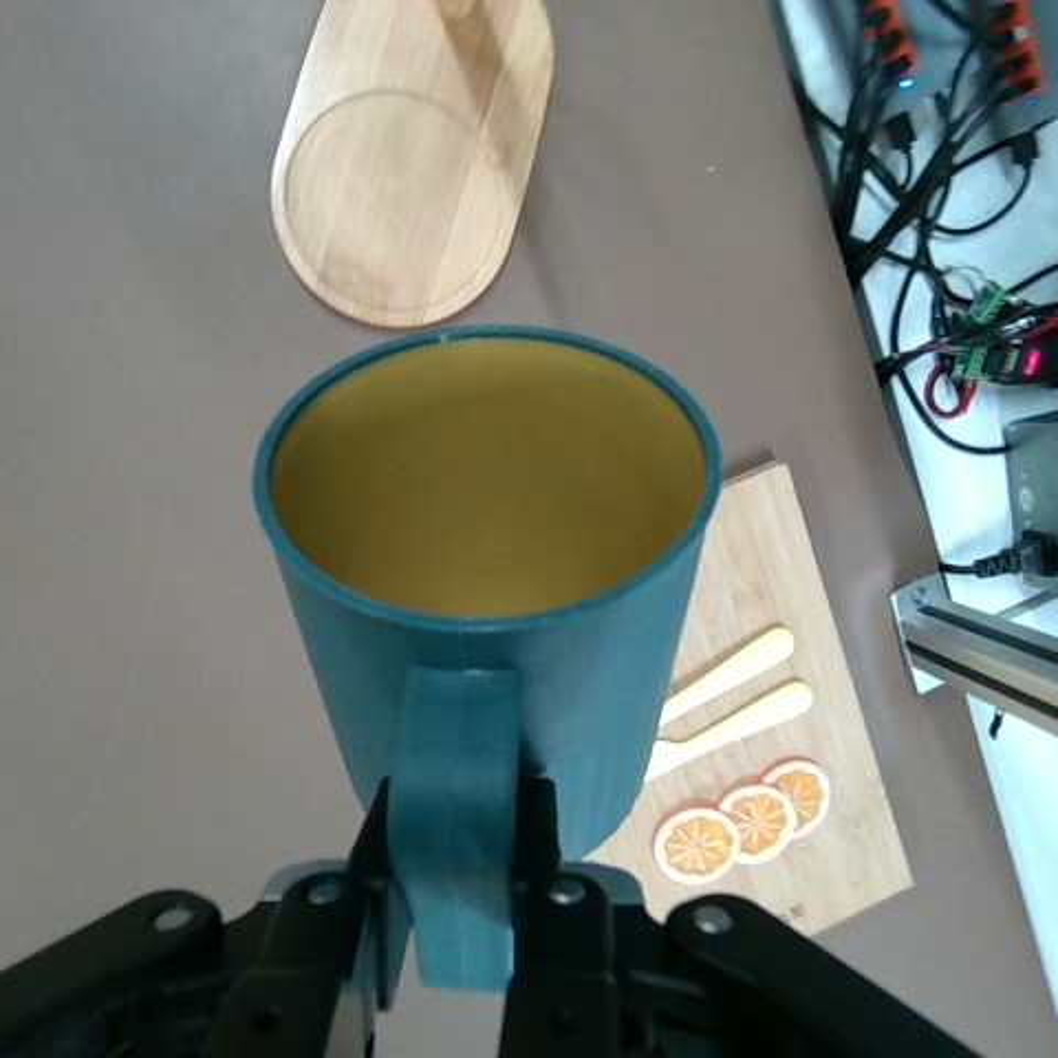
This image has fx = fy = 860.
**Question:** A laser rangefinder at the camera fires one pulse that strikes both the handle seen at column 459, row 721 and the cup. Does the reflection off the handle come back later?
**Answer:** No.

**Question:** Which of the handle or the cup would a ball rolled straight from the camera at constant speed hit first, if aimed at each in turn?
**Answer:** The handle.

**Question:** Would a positive result for the width of the handle minus the width of the cup indicate a calculation mistake?
**Answer:** Yes.

